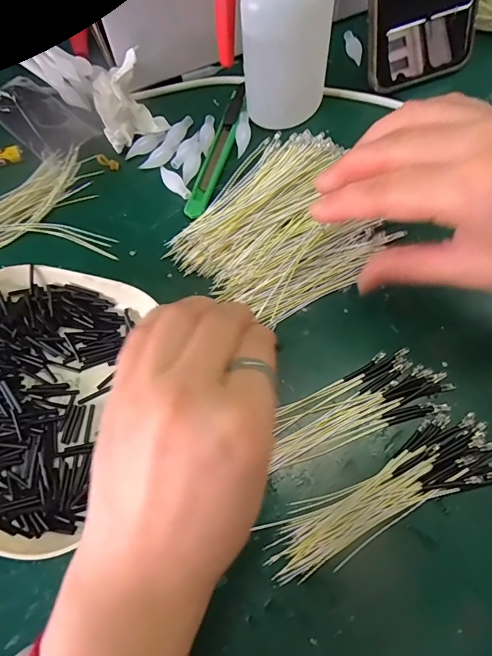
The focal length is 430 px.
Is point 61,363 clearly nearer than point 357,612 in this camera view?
No

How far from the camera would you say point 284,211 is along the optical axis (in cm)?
26.5

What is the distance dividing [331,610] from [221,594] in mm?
50

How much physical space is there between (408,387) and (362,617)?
109mm

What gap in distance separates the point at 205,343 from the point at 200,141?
0.646 feet

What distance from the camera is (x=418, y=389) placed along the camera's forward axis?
22.6cm

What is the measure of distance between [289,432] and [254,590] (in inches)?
2.93

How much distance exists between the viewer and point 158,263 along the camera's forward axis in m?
0.270

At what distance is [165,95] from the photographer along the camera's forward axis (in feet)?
1.068

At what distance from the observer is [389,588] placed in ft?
0.634

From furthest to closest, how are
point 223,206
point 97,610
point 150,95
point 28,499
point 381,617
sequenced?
point 150,95
point 223,206
point 28,499
point 381,617
point 97,610

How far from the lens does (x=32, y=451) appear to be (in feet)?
0.724

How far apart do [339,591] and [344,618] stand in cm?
1.0

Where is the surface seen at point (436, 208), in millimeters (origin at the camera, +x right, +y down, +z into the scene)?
(72, -45, 163)

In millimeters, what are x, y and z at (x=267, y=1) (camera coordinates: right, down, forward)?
(12, -178, 234)

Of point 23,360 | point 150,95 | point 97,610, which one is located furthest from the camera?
point 150,95

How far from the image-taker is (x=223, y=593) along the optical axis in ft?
0.642

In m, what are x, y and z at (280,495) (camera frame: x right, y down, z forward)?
(0.017, 0.083, 0.213)

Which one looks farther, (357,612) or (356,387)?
(356,387)

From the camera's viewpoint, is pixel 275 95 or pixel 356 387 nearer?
pixel 356 387

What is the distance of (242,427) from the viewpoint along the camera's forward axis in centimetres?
13.4

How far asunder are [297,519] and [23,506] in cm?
13.4

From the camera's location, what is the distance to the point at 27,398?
0.773ft
